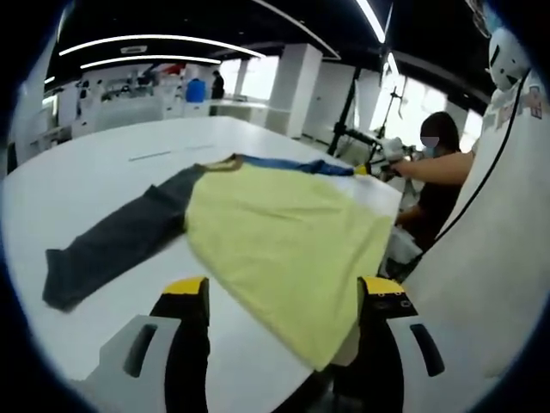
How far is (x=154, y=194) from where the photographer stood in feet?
0.88

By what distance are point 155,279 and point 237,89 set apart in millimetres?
6084

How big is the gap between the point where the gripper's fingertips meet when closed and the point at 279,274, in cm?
9.4

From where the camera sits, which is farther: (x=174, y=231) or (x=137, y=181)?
(x=137, y=181)

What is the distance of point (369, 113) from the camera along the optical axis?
3.62m

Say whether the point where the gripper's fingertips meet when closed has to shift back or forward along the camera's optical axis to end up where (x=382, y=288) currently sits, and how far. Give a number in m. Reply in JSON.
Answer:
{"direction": "back", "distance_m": 0.034}

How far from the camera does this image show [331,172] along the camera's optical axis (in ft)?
1.81

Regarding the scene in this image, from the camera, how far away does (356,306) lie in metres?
0.19

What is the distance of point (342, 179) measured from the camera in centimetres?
54.5

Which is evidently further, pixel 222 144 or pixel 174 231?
pixel 222 144

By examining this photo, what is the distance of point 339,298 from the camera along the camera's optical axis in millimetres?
195

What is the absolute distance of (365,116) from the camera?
3708 millimetres

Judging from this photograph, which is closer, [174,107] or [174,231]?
[174,231]

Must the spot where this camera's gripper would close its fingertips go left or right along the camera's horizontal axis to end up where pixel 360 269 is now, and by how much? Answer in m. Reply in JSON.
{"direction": "right", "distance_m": 0.119}

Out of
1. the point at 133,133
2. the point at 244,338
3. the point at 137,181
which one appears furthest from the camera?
the point at 133,133

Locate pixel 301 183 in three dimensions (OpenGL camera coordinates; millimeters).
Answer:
(46, 49, -430)

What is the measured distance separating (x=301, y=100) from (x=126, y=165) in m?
4.27

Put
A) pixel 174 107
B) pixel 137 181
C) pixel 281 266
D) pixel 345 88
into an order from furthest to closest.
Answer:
pixel 345 88 → pixel 174 107 → pixel 137 181 → pixel 281 266

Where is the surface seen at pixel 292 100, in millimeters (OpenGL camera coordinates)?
(244, 2349, -3652)

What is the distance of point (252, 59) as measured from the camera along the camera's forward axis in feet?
14.50

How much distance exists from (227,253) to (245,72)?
20.477ft

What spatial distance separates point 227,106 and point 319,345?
3056 mm

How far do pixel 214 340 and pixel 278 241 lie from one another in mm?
162

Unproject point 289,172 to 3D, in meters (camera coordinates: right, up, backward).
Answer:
(0.019, 0.083, -0.471)

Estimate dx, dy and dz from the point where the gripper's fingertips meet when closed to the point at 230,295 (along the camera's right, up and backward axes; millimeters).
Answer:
(-53, -49, -53)

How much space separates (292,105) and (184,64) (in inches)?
165.39

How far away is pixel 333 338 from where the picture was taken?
0.492ft
